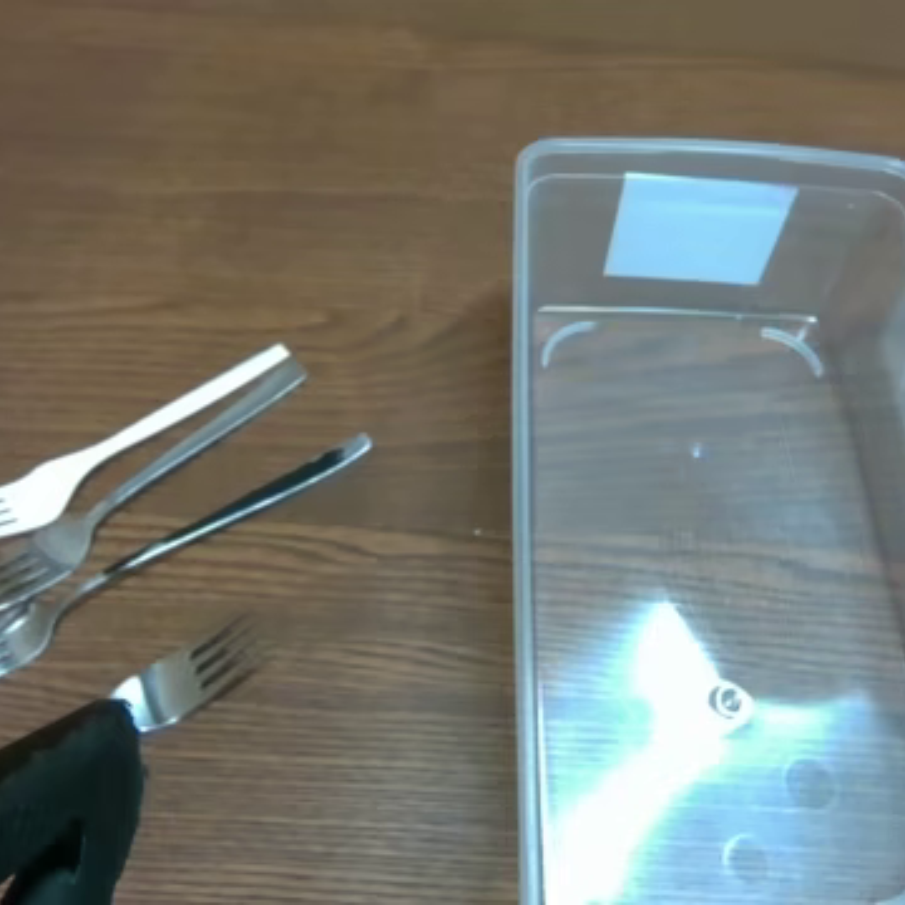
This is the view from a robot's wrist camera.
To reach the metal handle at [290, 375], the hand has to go left.
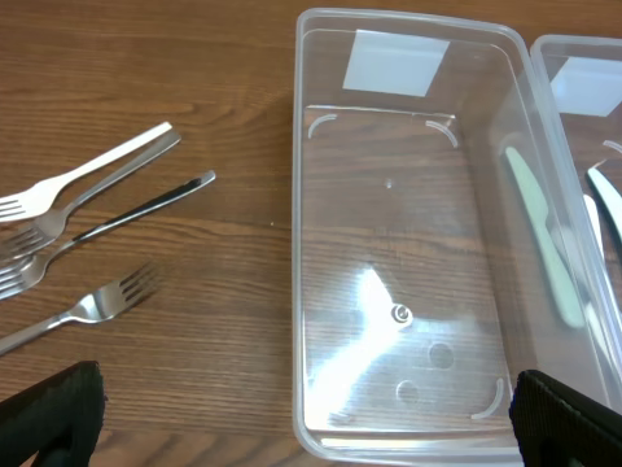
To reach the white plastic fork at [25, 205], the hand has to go left.
